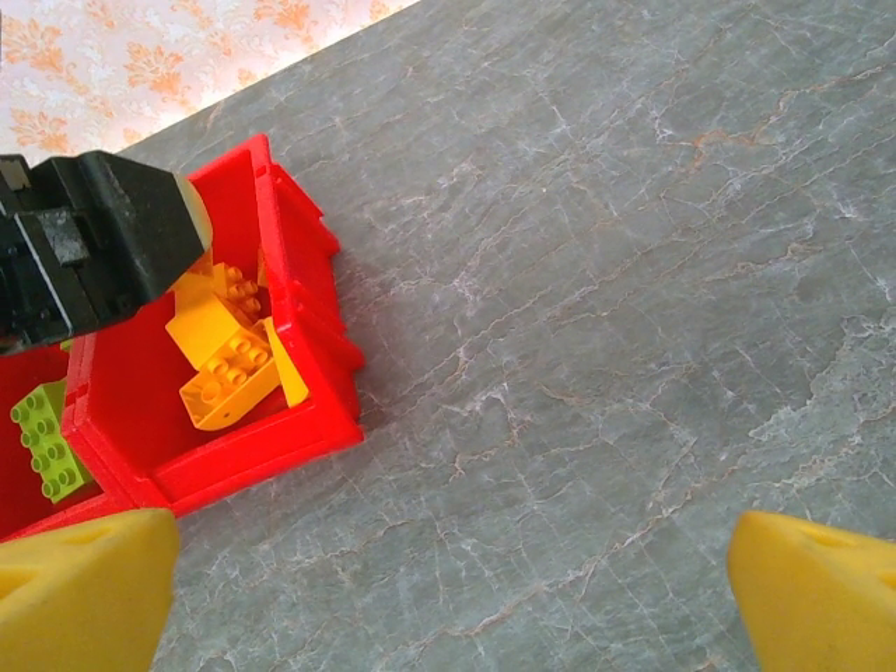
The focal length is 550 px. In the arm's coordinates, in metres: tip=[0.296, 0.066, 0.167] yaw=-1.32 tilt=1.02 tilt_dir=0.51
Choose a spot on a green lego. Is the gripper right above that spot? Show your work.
Green lego: at (35, 413)
Where the gripper would land: (604, 593)
Gap right in the picture ~ -0.293 m
Gap up in the picture ~ 0.095 m
Picture right, in the arm's axes = (cos(yaw), sin(yaw)) = (cos(-1.32), sin(-1.32)) = (0.248, -0.969)
Picture up, in the arm's axes = (-sin(yaw), cos(yaw)) = (0.969, 0.248)
Move = gap right * picture right + gap up * picture up = -0.293 * (0.248, -0.969) + 0.095 * (0.969, 0.248) = (0.019, 0.307) m
Goal = tip + move = (0.296, 0.066) + (0.019, 0.307) = (0.315, 0.373) m
Length of the move = sqrt(0.019**2 + 0.307**2) = 0.308 m
Lined up (within 0.02 m)? 0.308 >= 0.02, so no
